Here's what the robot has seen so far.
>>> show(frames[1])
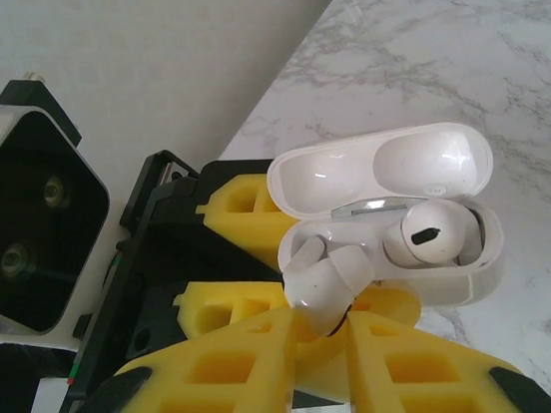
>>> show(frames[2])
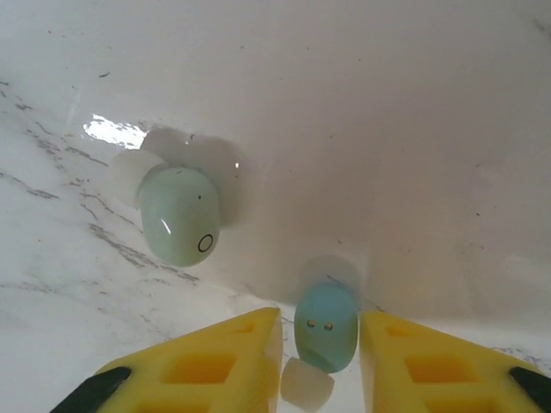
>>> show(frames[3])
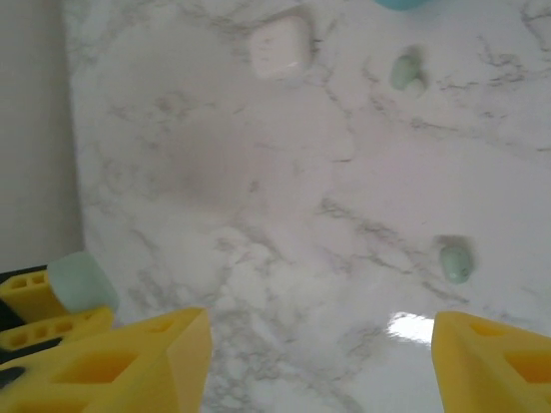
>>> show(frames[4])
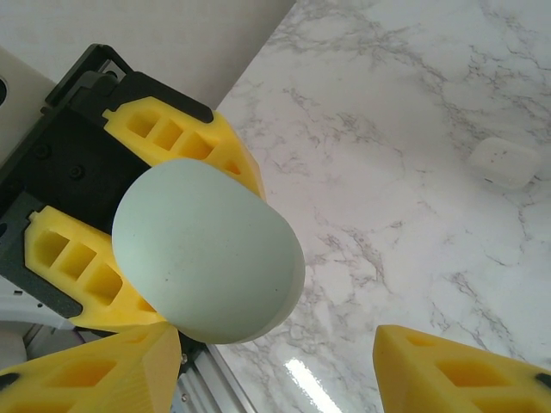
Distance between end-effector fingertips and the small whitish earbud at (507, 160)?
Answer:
34.0 cm.
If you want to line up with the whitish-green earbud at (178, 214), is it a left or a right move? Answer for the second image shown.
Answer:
Left.
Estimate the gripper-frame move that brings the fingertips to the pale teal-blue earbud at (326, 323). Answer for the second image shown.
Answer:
Right: 0.1 cm, up: 0.3 cm, back: 0.2 cm.
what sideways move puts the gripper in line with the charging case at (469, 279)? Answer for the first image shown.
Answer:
Right: 3.5 cm.
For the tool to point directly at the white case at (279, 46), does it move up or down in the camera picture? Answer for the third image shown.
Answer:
Up.
